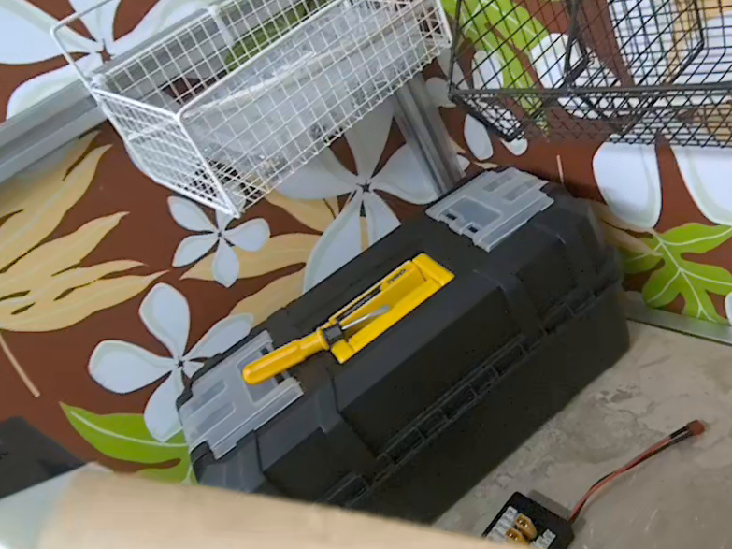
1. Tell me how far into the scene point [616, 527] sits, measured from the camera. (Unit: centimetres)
48.3 cm
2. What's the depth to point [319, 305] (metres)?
0.628 m
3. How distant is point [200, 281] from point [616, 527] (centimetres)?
46.2 cm
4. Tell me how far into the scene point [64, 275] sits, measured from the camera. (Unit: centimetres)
63.3 cm
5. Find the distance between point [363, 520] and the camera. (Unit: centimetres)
9.9 cm
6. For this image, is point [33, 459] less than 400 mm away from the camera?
yes
